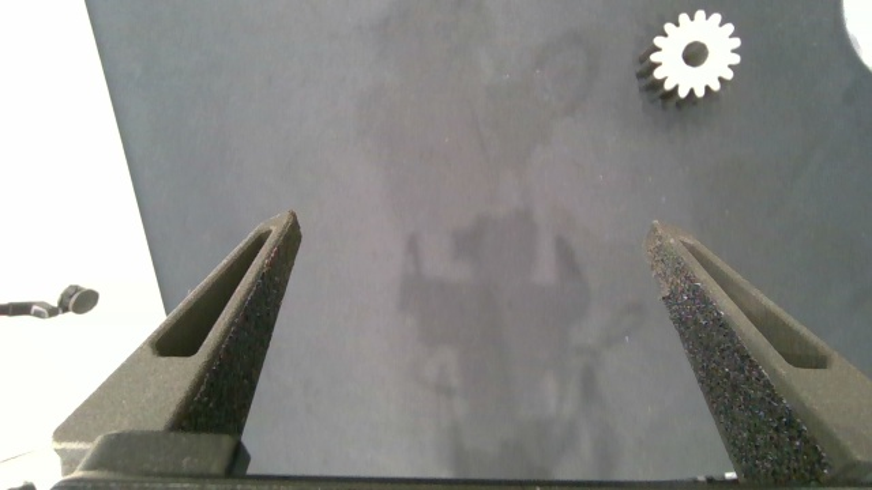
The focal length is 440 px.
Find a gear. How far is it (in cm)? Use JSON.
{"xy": [688, 60], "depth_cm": 27.7}
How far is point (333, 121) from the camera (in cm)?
32.7
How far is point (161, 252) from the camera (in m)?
0.353
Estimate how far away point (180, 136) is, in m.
0.342
